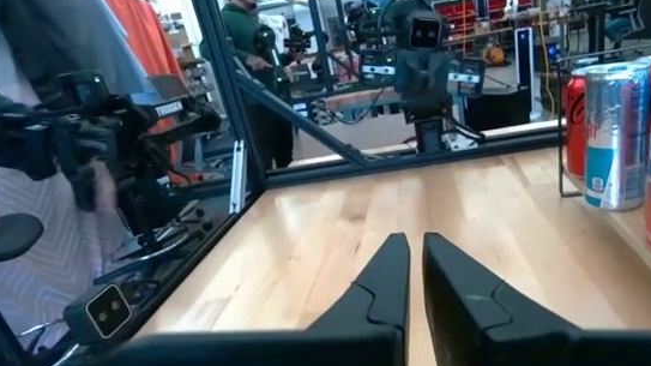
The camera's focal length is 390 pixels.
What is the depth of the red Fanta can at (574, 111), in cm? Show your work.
Real span ≈ 12.4 cm
Edges: (572, 174), (577, 68)
Span in pixels = √((577 - 572)² + (174 - 68)²) = 106 px
Depth = focal length × real span / span in pixels = 390 × 12.4 / 106 = 45.6 cm
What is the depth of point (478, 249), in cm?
44.4
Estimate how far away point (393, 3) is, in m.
0.596
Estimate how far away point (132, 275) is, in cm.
46.7
